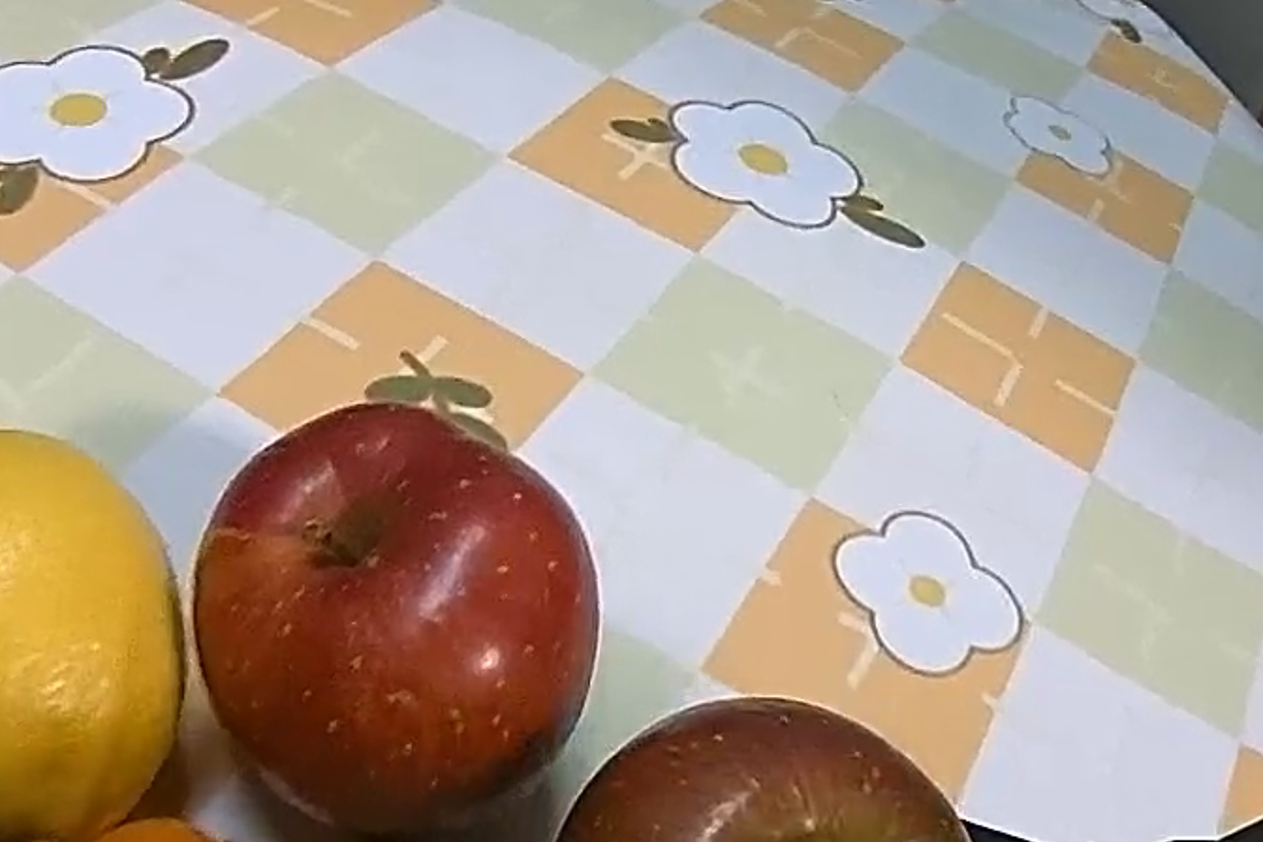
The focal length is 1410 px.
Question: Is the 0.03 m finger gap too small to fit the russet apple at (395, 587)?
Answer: yes

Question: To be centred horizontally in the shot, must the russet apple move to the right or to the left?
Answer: right

